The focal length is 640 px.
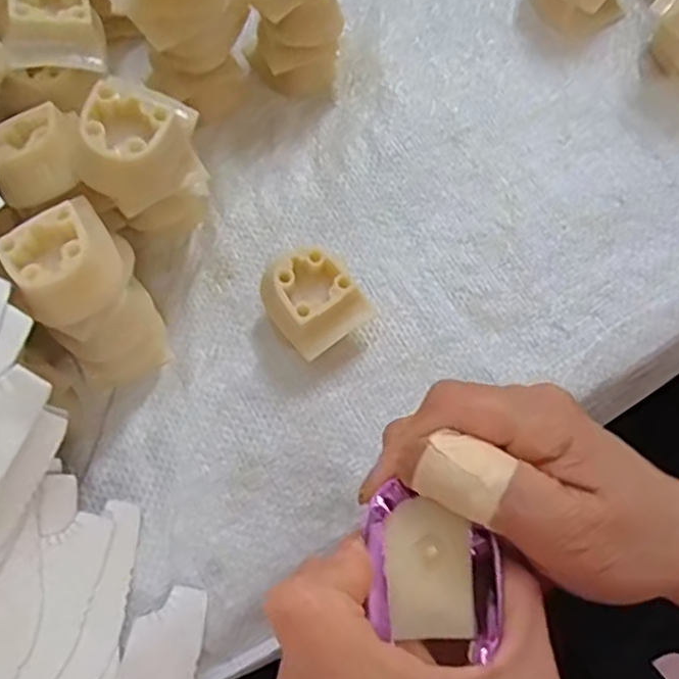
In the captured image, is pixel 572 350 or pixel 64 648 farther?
pixel 572 350

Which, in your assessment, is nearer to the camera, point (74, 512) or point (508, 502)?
point (508, 502)

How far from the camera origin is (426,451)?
180 mm

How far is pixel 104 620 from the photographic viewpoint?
24.4 centimetres

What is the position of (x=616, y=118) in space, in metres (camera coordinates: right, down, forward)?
(0.143, -0.114, 0.337)

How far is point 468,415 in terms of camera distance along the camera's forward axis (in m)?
0.187

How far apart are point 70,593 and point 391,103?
0.273 meters

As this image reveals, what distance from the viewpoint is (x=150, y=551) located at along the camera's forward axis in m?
0.257

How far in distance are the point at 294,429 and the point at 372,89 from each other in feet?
0.609

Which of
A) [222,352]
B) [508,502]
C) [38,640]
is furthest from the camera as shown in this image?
[222,352]

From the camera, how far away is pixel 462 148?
33.1 cm

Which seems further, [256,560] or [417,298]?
[417,298]

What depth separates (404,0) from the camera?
364 mm

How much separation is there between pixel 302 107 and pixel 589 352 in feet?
0.619

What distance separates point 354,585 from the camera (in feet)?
0.530

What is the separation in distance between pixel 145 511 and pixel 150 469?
1.8 cm

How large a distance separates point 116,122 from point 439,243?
0.501 ft

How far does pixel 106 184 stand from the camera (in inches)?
9.67

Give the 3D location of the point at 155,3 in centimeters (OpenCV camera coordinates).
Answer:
(-7.2, -13.2, 25.8)

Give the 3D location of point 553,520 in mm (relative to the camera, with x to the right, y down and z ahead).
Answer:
(60, 51, 177)

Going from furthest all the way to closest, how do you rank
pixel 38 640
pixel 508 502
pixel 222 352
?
pixel 222 352 → pixel 38 640 → pixel 508 502

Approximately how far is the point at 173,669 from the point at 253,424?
10.1cm

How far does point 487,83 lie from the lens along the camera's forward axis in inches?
13.59
